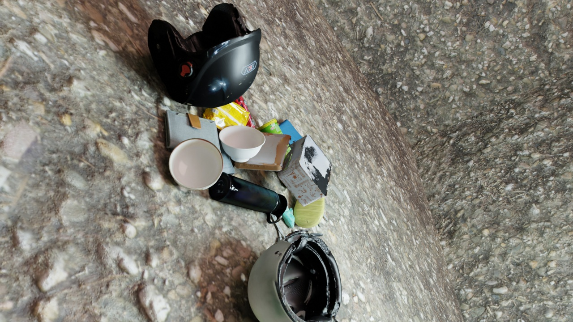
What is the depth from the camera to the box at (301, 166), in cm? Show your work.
Edges: (290, 150), (326, 195)
True span across the view ≈ 16.1 cm
Apparent span = √((326 − 290)² + (195 − 150)²) = 58 px
Focal length ≈ 410 px
Distance = focal length × true span ÷ apparent span = 410 × 16.1 ÷ 58 = 113.8 cm
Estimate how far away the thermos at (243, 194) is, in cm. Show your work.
Edges: (213, 184), (285, 210)
True span across the view ≈ 19.1 cm
Apparent span = √((285 − 213)² + (210 − 184)²) = 77 px
Distance = focal length × true span ÷ apparent span = 410 × 19.1 ÷ 77 = 101.7 cm
